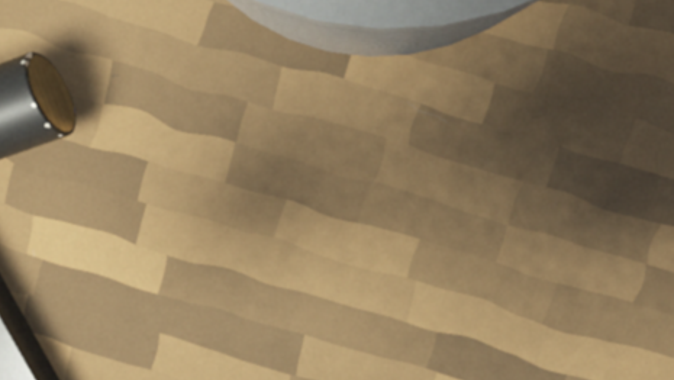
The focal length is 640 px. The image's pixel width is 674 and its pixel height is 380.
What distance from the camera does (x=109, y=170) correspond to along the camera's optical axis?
0.467 feet

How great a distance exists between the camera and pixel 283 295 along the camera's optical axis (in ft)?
0.477

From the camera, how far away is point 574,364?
0.146 metres

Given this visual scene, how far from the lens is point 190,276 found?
0.145 metres

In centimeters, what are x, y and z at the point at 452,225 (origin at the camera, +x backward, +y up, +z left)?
(-14.3, -0.8, -2.6)

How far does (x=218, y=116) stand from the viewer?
0.141m

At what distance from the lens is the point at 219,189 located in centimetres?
14.3

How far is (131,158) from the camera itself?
14.2 cm

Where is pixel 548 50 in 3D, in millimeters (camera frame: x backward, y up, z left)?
(-138, 30, -45)

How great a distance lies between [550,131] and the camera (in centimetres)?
14.0

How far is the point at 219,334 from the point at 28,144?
0.059 m

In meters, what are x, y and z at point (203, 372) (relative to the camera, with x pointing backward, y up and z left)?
(-0.148, -0.043, 0.031)

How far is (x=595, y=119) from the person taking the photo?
13.9 cm
